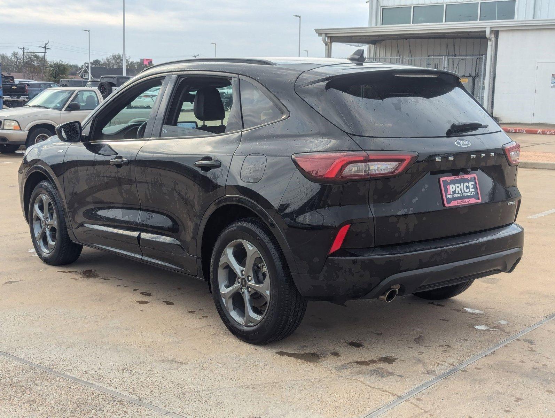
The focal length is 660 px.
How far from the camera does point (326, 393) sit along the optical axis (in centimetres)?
340

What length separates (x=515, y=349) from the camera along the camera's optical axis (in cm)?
403

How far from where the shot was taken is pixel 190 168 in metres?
4.30

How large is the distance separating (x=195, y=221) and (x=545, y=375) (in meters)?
2.26

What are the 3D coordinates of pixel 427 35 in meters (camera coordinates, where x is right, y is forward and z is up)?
(6.45, 28.47, 7.44)

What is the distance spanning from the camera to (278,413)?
10.4 ft

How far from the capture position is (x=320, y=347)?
13.4ft

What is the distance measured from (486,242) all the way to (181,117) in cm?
222

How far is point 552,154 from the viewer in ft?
51.7

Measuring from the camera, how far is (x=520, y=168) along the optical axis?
13930mm

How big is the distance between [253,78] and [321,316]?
1717mm

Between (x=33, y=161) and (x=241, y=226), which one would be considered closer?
(x=241, y=226)

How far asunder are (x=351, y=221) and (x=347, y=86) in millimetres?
821

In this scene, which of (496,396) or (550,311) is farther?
(550,311)

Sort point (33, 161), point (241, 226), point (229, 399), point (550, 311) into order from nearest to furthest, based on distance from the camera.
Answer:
point (229, 399)
point (241, 226)
point (550, 311)
point (33, 161)

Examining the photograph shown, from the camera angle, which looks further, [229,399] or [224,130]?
[224,130]

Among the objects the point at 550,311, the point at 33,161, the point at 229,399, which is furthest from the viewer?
the point at 33,161

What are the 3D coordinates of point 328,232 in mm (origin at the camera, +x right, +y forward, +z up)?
(272, 3535, -127)

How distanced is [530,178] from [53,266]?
9.28m

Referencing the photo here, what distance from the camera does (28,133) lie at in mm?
15695

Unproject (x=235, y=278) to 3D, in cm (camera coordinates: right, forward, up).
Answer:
(-27, 420, -44)

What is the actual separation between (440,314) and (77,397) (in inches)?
102

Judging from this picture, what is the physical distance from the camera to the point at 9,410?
320 centimetres
